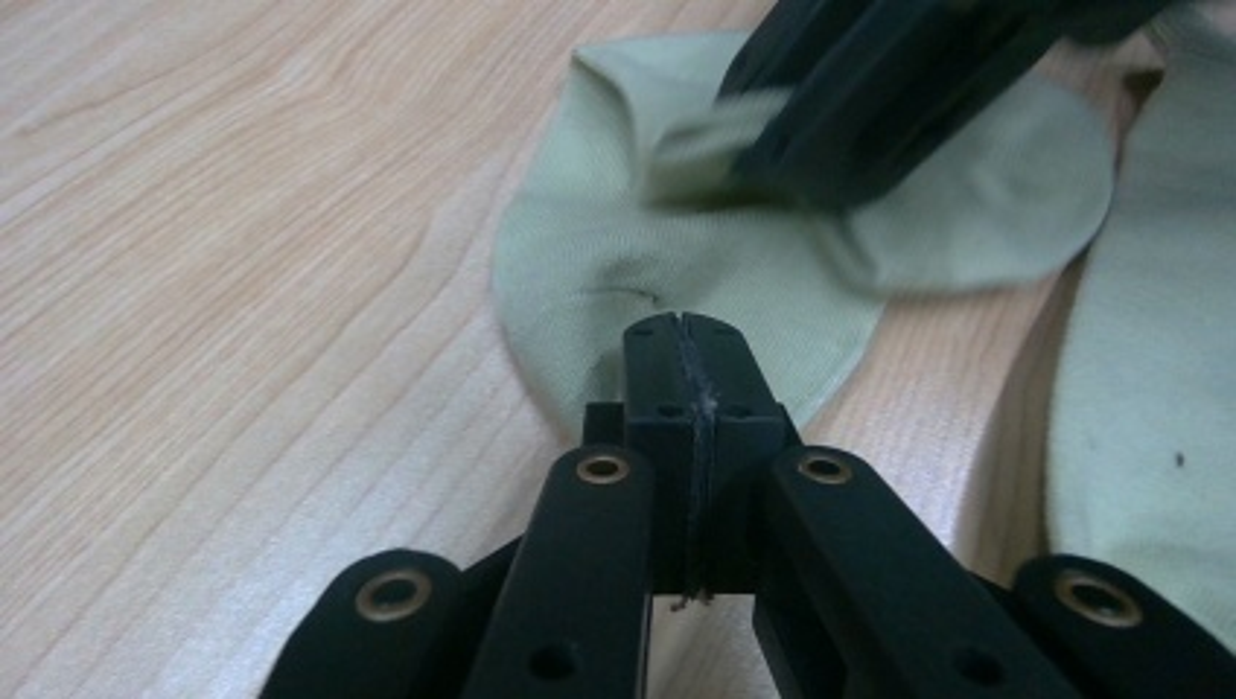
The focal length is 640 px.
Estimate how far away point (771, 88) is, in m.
0.092
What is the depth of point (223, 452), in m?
0.111
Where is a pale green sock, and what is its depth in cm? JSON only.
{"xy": [634, 237], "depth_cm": 10.9}
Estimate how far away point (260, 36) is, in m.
0.160
